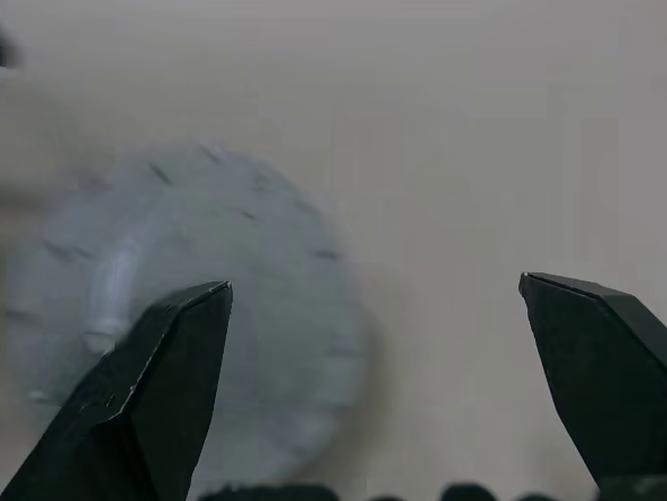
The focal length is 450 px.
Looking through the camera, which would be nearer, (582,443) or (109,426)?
(109,426)

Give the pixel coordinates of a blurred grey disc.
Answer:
[266, 312]

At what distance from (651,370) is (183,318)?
74mm

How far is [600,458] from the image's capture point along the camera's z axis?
7.5cm

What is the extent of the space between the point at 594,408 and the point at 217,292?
74mm

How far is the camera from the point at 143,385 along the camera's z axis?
62 mm

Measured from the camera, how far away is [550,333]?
91mm

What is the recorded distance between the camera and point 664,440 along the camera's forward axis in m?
0.063

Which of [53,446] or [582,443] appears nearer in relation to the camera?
[53,446]

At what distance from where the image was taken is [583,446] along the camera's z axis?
0.079m

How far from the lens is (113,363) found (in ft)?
0.219

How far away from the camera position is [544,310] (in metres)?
0.094

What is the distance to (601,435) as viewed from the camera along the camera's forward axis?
0.074 metres

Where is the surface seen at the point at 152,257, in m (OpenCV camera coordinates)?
(-0.048, 0.002, 0.117)

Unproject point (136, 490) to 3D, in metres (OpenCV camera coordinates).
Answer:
(-0.029, 0.035, 0.063)

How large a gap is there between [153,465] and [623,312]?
78 millimetres
